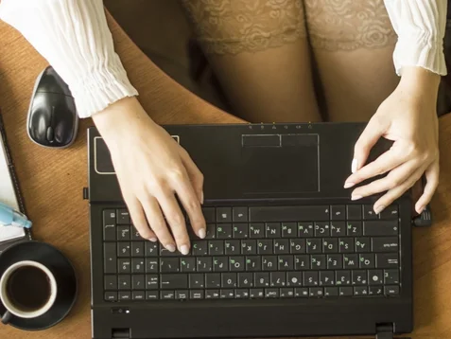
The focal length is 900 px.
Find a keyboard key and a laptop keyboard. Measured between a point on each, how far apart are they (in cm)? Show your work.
Keyboard key: pixel (288, 213), depth ≈ 105.4 cm
Laptop keyboard: pixel (258, 256), depth ≈ 105.2 cm
Offset in the image plane ≈ 6.1 cm
Depth offset = 105.4 − 105.2 = 0.2 cm
Total distance = √(offset in the image plane² + depth offset²) = √(6.1² + 0.2²) = 6.1 cm
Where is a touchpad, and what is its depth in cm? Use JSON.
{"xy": [280, 164], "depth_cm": 106.2}
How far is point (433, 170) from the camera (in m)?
1.074
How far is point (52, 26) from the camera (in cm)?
102.3
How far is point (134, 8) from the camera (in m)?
1.262
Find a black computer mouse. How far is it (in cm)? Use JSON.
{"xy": [52, 112], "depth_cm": 106.8}
